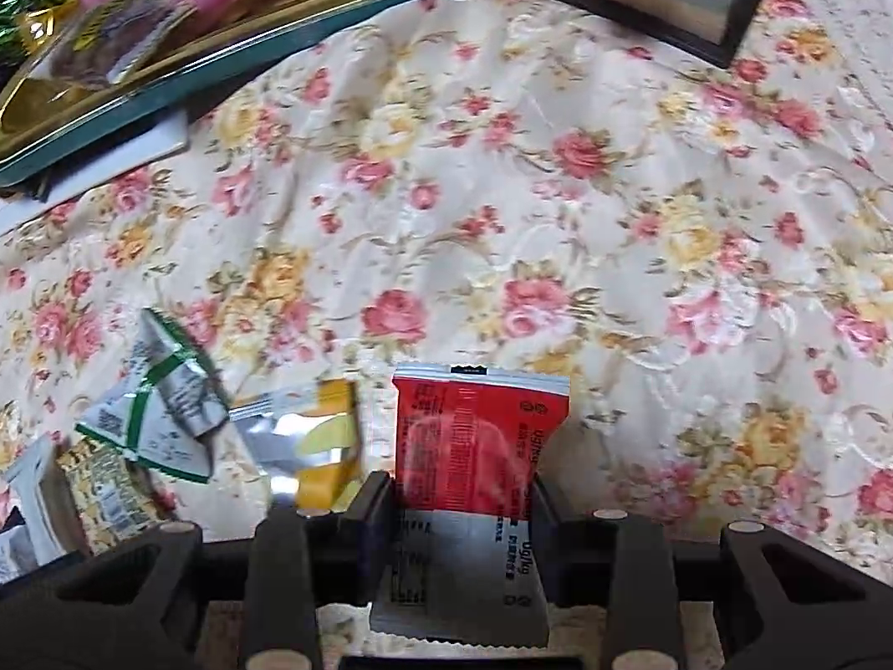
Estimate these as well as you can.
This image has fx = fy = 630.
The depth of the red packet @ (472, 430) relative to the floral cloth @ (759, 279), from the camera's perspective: closer.
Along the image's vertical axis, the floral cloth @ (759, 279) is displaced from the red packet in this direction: up.
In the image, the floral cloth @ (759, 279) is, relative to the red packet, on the right.
